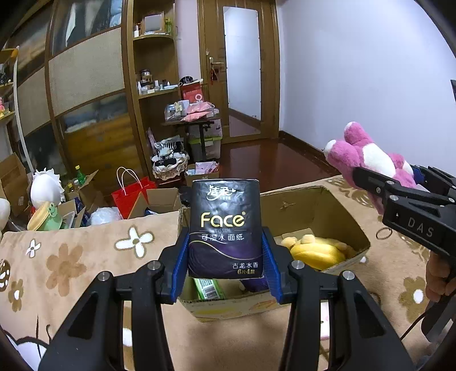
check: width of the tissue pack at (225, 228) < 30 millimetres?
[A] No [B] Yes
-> [A]
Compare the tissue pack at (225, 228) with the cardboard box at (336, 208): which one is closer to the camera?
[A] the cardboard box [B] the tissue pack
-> [B]
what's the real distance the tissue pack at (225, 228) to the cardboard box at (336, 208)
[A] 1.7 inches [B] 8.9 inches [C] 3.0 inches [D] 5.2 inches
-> [B]
